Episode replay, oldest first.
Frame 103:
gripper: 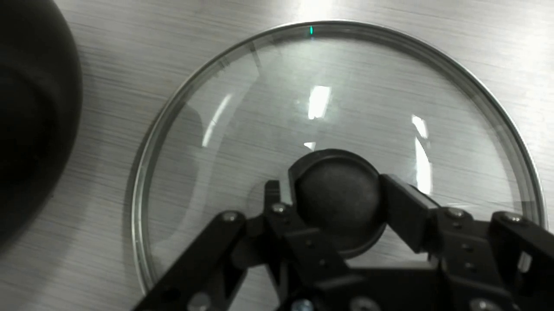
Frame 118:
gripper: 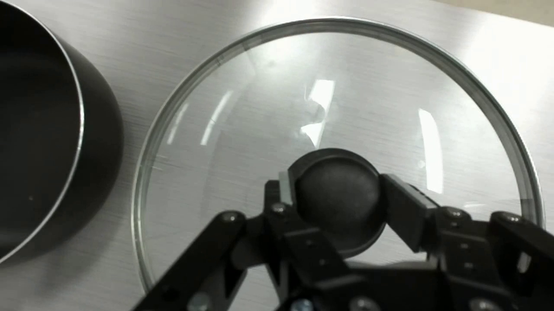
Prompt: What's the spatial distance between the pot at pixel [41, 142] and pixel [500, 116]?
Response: 44.2 centimeters.

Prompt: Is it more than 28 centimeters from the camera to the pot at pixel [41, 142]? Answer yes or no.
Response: Yes.

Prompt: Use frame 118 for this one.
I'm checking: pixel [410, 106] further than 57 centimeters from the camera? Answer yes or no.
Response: No.

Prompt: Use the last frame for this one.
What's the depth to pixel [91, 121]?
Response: 26.3 centimeters.

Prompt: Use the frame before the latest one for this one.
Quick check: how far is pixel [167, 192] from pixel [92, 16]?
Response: 14.9 centimeters.

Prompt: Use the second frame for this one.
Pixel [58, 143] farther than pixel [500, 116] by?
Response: 15.8 centimeters.

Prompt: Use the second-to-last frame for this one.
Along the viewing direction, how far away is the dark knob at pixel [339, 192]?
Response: 15.4 centimeters.

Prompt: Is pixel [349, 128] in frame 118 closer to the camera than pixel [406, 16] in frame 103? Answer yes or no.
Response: No.

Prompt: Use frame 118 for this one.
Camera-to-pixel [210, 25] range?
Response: 38.3 centimeters.

